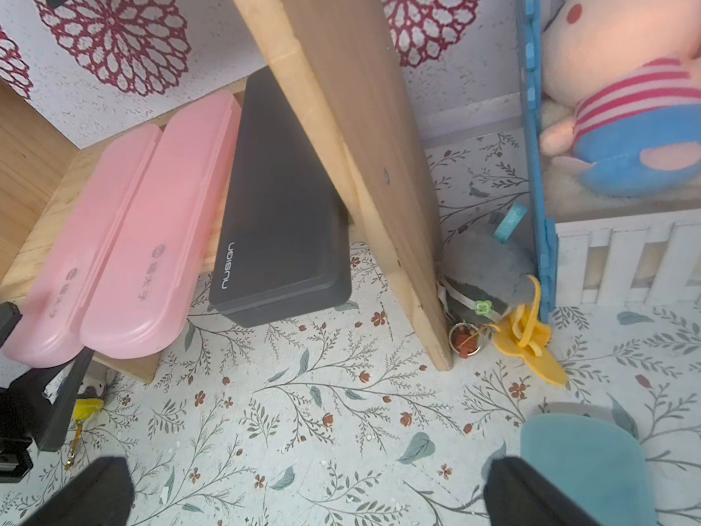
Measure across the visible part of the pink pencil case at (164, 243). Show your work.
Actual size ≈ 21.5 cm
Edges: (119, 357), (226, 91)
Size in the image = √((226 − 119)² + (357 − 91)²) = 287 px
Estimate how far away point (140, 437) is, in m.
0.481
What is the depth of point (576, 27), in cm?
29.3
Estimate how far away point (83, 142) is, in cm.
70.1
